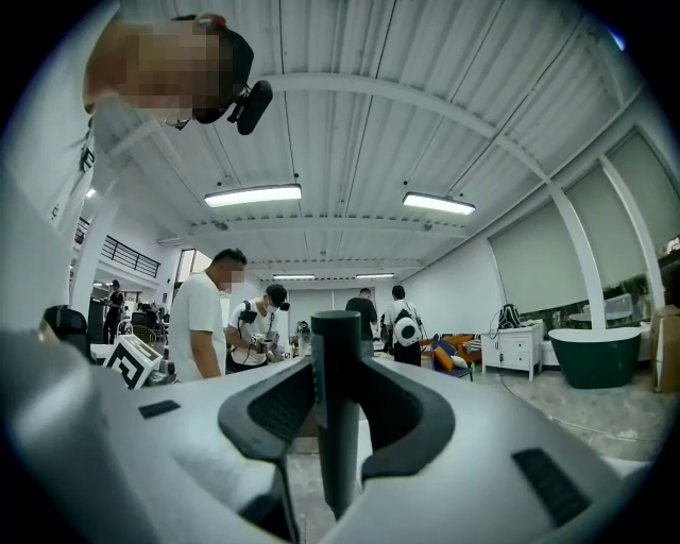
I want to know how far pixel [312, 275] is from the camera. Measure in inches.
Pixel [312, 275] sits about 173.3 inches away.
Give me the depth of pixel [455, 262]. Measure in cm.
I'd say 345.4 centimetres.
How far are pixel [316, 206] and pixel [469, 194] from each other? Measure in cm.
~237.7 centimetres
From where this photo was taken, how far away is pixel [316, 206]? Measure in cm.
About 223.9 centimetres.
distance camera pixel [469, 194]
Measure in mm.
About 1928 millimetres from the camera.
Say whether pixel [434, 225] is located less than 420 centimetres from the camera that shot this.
Yes
